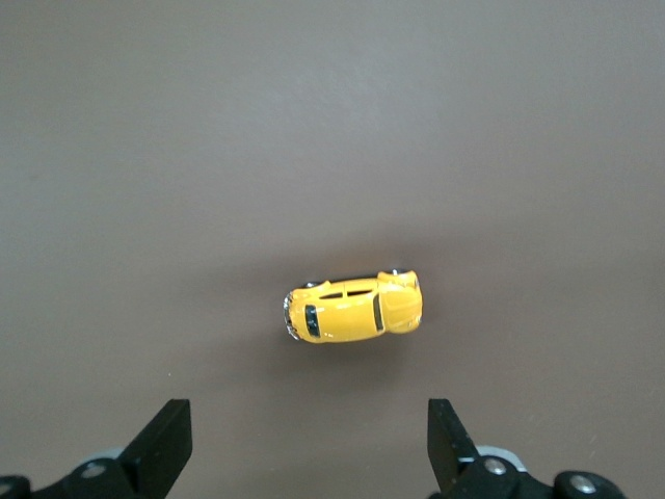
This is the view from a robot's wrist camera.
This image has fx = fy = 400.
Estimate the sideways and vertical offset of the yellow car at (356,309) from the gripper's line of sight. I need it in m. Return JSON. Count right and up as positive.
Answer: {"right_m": 0.026, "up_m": 0.010}
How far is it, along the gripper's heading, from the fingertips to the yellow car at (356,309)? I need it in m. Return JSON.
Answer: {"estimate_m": 0.135}
